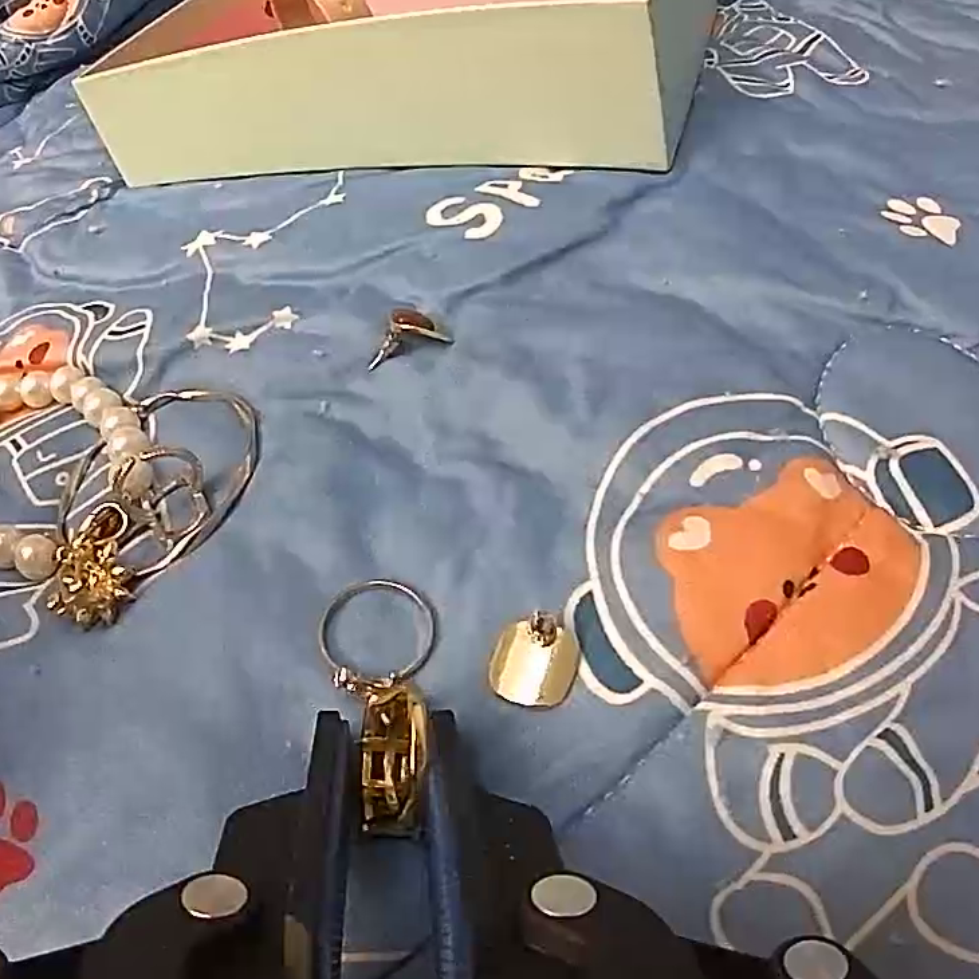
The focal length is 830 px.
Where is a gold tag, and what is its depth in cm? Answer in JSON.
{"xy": [533, 664], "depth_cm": 12.7}
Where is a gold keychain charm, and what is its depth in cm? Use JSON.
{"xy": [392, 755], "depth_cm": 12.0}
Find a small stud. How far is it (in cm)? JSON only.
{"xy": [402, 330], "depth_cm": 17.8}
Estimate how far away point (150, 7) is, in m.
0.409
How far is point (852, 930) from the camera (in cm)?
8.6
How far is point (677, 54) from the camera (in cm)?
19.2
